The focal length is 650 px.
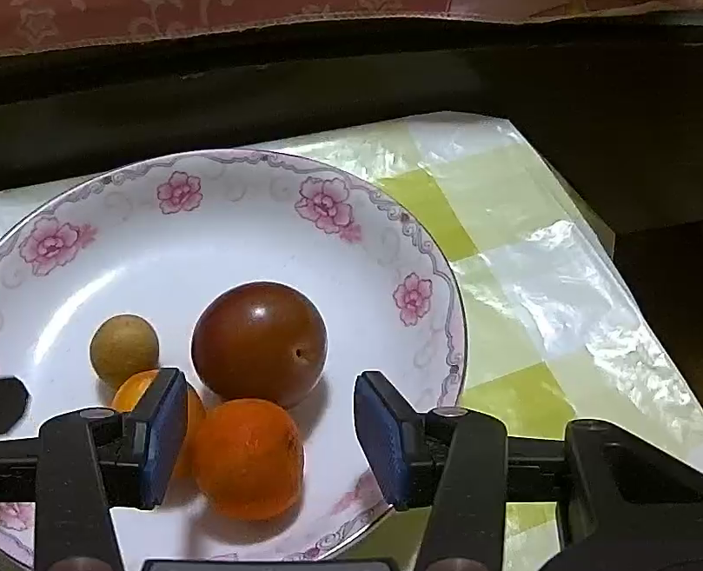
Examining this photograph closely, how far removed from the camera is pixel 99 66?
0.28 meters

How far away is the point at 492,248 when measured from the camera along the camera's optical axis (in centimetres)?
26.7

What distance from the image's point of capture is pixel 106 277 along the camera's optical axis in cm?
25.0

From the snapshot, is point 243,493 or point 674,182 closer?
point 243,493

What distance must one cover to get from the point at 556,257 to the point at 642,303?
433 millimetres

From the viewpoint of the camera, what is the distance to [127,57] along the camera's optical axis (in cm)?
28.0

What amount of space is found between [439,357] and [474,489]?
0.12 m

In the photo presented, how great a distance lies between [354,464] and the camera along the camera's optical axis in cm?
19.4

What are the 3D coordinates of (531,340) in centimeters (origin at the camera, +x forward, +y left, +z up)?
(23.6, -6.8, -2.1)

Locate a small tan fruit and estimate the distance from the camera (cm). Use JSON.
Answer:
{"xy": [124, 348], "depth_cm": 20.3}

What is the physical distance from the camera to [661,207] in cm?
41.4

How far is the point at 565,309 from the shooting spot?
244 millimetres

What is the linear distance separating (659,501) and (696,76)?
359 millimetres

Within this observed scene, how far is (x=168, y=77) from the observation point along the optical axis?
0.28 metres

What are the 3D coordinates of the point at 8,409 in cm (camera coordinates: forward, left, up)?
(18.2, 10.8, -4.2)

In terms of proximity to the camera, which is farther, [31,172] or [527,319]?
[31,172]

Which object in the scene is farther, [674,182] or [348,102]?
[674,182]

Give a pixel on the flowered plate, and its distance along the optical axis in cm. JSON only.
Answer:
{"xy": [63, 242], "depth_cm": 24.6}

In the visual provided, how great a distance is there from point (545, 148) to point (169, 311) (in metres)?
0.23
